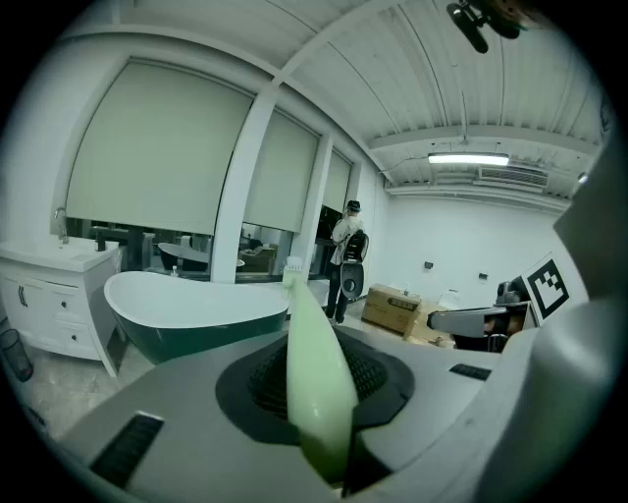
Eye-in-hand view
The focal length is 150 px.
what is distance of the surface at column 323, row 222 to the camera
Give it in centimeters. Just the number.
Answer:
236.6
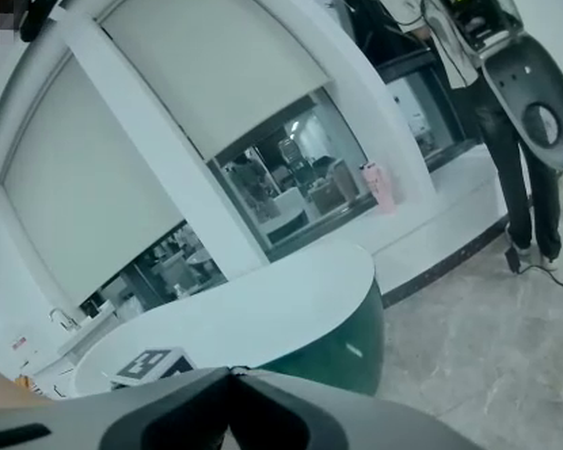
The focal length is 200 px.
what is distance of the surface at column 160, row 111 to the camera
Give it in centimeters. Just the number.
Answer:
86.7
